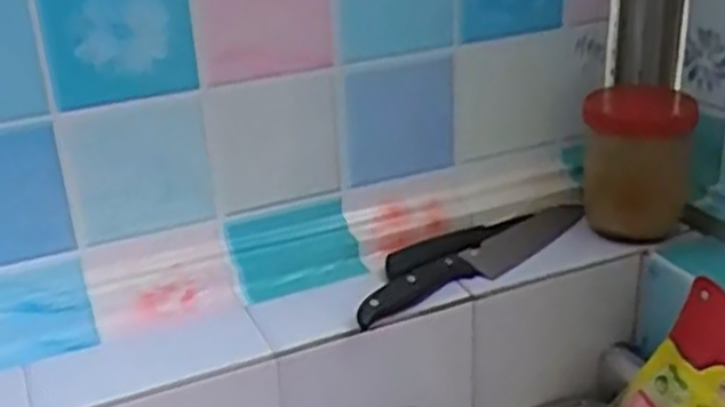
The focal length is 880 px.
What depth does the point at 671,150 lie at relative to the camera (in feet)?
2.154

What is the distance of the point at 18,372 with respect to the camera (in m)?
0.559

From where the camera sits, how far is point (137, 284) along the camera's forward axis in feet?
2.014

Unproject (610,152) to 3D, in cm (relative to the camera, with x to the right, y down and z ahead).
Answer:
(18.8, -3.9, 67.1)

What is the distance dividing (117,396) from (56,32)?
223 millimetres

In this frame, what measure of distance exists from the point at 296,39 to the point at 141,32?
119 mm

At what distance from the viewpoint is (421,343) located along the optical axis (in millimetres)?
611

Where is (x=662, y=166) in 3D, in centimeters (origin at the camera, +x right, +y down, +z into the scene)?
(22.6, -2.8, 66.4)

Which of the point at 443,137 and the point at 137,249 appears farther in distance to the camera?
the point at 443,137

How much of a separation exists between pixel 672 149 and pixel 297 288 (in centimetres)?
29.8

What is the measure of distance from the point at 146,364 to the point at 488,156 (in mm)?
319

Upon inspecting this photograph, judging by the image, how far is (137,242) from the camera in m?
0.618

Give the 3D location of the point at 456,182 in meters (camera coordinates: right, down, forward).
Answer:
(0.075, -0.017, 0.703)

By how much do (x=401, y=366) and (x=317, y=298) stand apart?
77 millimetres

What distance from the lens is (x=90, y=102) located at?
0.567m

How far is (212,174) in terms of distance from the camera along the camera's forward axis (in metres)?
0.615

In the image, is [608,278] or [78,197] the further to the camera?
[608,278]

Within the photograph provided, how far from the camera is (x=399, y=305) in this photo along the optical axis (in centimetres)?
59.8

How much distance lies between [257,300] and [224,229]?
2.26 inches

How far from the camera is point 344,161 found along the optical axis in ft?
2.169

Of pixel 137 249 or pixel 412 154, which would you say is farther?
pixel 412 154
